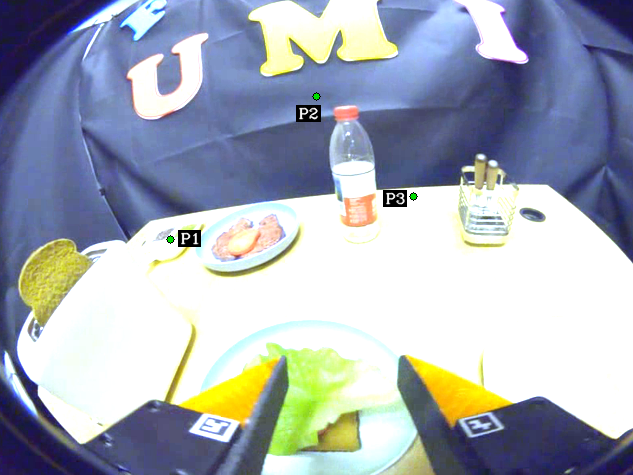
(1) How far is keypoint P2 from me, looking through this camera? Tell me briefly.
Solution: Close to 575 millimetres.
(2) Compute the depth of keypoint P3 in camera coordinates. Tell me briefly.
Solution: 528 millimetres or so.
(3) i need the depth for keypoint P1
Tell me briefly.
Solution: 530 millimetres from the camera.
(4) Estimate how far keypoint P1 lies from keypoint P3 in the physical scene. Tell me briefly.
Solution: Just about 559 millimetres.
